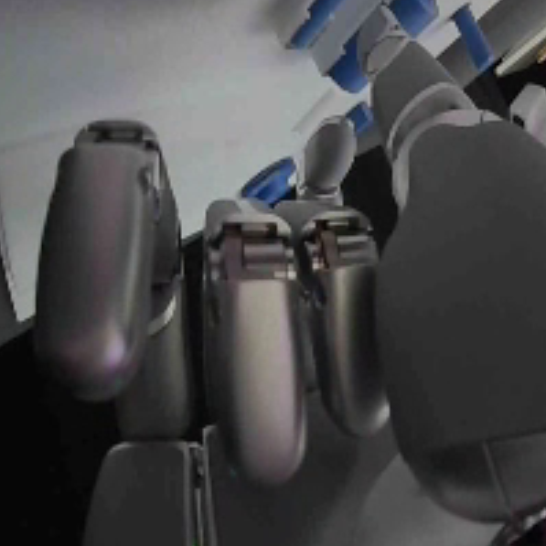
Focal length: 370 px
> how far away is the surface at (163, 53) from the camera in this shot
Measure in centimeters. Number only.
13.3
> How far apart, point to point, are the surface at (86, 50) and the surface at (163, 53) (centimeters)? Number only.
3.3
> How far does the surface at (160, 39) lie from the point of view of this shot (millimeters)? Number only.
125
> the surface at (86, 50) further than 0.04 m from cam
yes
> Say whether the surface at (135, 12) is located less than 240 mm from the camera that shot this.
yes
